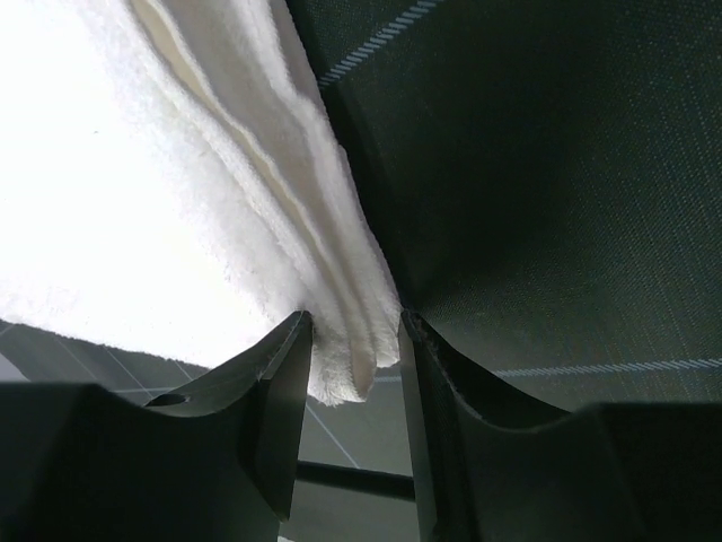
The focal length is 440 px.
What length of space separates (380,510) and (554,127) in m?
0.256

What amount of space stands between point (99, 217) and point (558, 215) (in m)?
0.185

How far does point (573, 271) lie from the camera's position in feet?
0.377

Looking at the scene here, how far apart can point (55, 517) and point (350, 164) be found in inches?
4.38

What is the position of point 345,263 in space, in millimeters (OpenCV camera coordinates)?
(-5, -2, 141)

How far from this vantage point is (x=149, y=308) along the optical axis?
21.7 centimetres

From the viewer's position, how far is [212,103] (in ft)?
0.402

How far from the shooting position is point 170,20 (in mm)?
112

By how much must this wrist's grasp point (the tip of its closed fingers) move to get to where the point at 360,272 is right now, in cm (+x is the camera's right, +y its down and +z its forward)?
(0.2, -1.7, -0.8)

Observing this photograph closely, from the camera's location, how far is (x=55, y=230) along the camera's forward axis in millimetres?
222

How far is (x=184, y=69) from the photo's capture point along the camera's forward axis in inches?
4.77

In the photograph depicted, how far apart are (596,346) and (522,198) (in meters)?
0.050

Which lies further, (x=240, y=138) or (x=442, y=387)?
(x=240, y=138)

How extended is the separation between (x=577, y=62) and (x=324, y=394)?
0.434ft

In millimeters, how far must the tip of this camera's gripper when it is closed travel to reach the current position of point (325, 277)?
20

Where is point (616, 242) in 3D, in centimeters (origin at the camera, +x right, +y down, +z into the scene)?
(6.1, -0.7, 10.5)

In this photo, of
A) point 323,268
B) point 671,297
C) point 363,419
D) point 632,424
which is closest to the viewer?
point 632,424

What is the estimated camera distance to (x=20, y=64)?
16.1 cm

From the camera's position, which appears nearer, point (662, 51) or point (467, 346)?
point (662, 51)

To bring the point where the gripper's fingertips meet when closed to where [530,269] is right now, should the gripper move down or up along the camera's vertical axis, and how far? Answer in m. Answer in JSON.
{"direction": "up", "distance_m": 0.018}

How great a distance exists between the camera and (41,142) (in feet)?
0.601

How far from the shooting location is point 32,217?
0.226 m

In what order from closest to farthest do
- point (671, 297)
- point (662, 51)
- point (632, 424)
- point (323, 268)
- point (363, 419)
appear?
1. point (632, 424)
2. point (662, 51)
3. point (671, 297)
4. point (323, 268)
5. point (363, 419)

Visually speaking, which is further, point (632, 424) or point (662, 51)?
point (662, 51)

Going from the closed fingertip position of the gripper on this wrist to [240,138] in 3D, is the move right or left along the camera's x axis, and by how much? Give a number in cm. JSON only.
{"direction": "left", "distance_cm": 3.2}

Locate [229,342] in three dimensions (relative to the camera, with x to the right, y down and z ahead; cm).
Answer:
(-5.9, 3.2, 19.5)
